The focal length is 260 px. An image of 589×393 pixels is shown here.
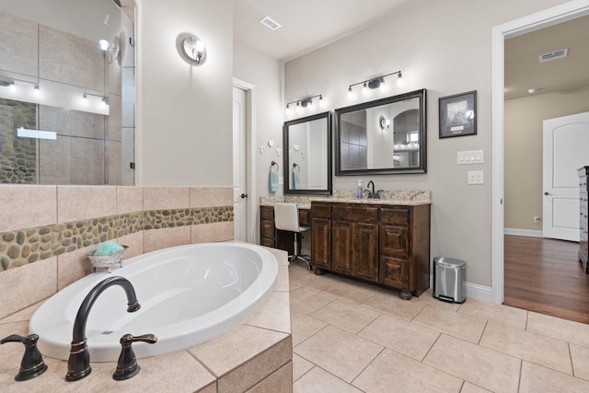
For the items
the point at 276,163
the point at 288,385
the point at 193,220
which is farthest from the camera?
the point at 276,163

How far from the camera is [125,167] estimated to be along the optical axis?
5.46 ft

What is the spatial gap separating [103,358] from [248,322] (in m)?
0.37

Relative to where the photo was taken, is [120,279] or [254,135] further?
[254,135]

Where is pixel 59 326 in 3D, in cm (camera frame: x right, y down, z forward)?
(-66, 37, 75)

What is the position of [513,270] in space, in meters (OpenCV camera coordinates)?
(2.49, 0.84, 3.01)

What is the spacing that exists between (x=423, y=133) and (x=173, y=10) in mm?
2322

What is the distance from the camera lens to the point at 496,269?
2195 mm

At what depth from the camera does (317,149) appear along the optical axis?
3.48m

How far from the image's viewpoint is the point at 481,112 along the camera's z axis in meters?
2.25

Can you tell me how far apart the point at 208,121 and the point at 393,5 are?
7.22 feet

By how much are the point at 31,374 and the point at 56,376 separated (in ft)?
0.18

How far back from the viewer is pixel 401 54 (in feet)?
8.98

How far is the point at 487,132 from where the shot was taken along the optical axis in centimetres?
223

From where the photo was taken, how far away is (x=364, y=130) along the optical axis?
304cm

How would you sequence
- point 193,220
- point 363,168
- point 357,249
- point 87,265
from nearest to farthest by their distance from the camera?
point 87,265 < point 193,220 < point 357,249 < point 363,168

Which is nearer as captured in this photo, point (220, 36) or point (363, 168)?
point (220, 36)

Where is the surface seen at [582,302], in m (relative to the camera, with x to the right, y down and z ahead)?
(2.36, 0.87, 2.17)

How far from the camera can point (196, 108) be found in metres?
1.96

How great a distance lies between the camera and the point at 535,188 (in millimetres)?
4883

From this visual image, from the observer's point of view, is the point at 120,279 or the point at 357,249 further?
the point at 357,249

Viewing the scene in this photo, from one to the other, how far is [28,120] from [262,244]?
2.69m

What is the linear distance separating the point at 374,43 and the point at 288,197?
84.4 inches
